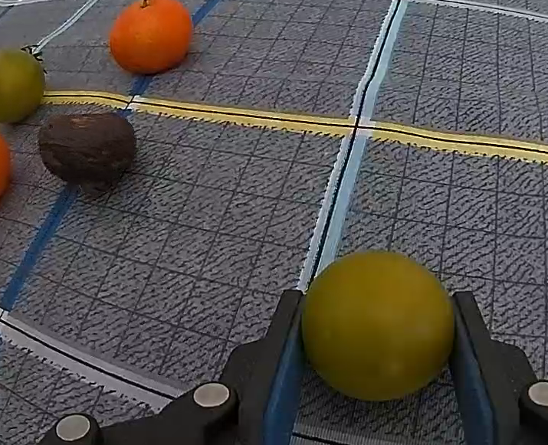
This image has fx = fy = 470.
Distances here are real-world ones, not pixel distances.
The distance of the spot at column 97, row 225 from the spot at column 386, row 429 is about 118 mm.
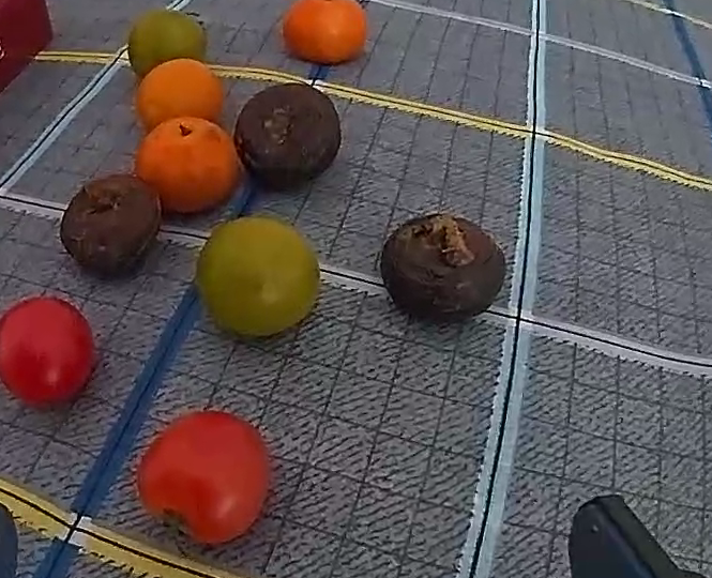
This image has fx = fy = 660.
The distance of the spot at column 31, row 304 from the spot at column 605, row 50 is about 333 mm.
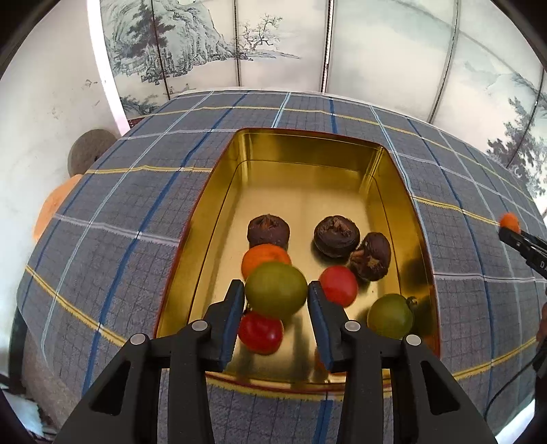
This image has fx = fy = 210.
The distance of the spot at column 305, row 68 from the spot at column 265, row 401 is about 977 mm.
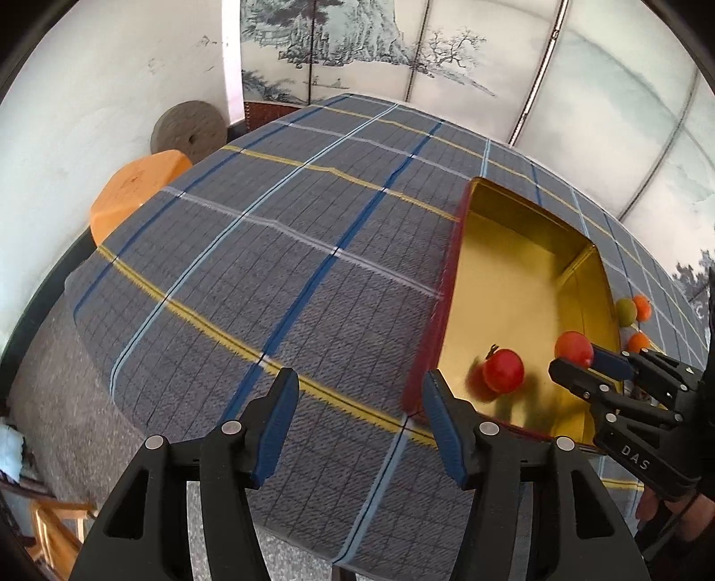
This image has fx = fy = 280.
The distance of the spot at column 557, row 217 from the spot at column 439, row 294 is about 176 mm.
